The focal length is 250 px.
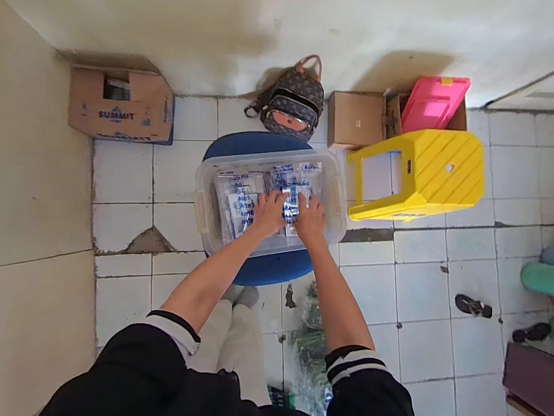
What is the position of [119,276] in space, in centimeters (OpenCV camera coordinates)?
(-68.1, 29.4, 107.5)

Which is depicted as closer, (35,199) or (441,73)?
(35,199)

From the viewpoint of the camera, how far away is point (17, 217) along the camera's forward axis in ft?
2.439

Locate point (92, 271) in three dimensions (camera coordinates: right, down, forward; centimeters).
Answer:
(-76.6, 26.6, 103.5)

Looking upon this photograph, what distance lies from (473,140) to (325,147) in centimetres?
60.5

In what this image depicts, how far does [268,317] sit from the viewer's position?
117.0 cm

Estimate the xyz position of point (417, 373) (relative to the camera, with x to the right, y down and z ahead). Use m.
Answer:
(0.714, 0.841, 1.266)

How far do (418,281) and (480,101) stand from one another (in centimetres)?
95.6

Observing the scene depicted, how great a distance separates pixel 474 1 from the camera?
0.717 metres

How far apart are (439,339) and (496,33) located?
138.2 cm

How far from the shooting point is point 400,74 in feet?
3.440

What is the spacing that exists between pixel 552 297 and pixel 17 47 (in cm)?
247.1

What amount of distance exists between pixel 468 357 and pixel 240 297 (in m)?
1.271

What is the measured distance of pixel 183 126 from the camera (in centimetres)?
120.4

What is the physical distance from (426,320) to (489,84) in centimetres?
115.6

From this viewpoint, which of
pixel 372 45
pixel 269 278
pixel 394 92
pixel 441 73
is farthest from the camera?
pixel 394 92

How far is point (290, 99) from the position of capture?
0.978m

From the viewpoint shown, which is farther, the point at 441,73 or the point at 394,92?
the point at 394,92

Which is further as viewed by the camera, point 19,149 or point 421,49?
point 421,49

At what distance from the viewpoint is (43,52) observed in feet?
2.627

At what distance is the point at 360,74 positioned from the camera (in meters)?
1.027

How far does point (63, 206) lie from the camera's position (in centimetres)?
92.2

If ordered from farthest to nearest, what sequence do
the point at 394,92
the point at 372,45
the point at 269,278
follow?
the point at 394,92 → the point at 372,45 → the point at 269,278
